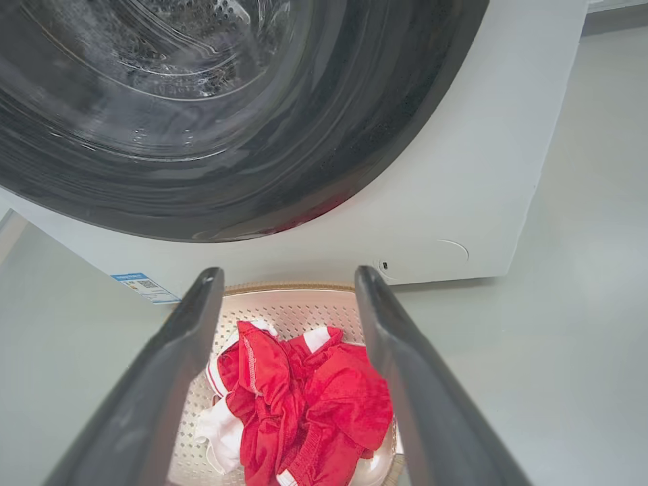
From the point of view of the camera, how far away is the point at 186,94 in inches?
12.85

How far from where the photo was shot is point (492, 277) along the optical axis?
1.672 ft

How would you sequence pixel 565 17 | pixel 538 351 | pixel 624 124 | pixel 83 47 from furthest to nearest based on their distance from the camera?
pixel 624 124 → pixel 538 351 → pixel 83 47 → pixel 565 17

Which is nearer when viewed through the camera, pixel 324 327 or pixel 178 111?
pixel 178 111

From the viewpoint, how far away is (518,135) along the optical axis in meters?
0.320

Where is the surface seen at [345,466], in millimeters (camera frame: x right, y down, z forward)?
(24, 236, 336)

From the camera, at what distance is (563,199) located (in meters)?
0.553

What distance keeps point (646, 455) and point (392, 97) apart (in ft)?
1.450

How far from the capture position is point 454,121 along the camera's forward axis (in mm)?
306

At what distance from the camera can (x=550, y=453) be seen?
1.185 feet

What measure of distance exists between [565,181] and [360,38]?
48.6 cm

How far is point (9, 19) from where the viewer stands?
0.277 metres

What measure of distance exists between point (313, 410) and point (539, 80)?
0.377 metres

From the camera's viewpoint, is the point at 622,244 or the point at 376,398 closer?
the point at 376,398

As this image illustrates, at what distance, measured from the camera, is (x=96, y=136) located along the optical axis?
33.9 cm

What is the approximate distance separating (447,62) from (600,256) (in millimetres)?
397

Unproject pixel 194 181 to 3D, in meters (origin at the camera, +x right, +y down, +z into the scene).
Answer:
(-0.137, -0.065, 0.351)
